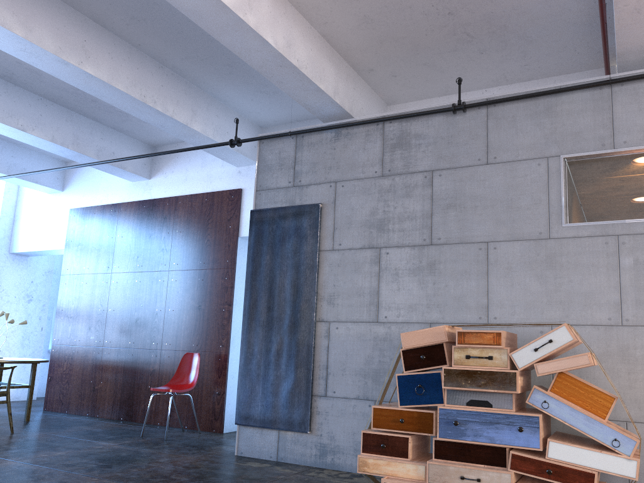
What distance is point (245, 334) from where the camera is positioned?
224 inches

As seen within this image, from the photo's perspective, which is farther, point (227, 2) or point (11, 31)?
point (11, 31)

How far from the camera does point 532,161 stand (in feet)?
15.4

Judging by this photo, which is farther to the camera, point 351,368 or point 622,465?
point 351,368

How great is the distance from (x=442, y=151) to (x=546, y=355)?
7.23 ft

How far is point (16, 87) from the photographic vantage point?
6.53 metres

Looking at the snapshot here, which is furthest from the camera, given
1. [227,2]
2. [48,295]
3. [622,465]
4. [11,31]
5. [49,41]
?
[48,295]

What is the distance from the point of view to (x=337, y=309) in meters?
5.31

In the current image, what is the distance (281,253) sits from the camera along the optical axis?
5661 millimetres

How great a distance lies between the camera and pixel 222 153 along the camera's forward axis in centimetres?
705

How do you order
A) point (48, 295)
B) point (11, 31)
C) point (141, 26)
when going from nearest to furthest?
point (11, 31) < point (141, 26) < point (48, 295)

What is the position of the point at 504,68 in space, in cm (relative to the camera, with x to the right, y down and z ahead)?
(162, -189, 569)

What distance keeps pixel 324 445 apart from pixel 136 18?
427cm

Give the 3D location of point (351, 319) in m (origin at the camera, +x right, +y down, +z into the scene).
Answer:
(0.05, 0.61, 5.22)

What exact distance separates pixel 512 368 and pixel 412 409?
2.61 ft

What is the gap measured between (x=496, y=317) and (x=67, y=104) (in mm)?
5807

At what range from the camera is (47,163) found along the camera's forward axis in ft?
29.4

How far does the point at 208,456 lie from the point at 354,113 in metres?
3.74

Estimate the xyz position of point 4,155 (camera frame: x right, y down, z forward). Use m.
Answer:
(-5.11, -1.48, 8.34)

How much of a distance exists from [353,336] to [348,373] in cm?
34

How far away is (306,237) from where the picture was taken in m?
5.55

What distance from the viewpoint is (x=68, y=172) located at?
9.20m

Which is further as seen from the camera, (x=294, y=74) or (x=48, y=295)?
(x=48, y=295)
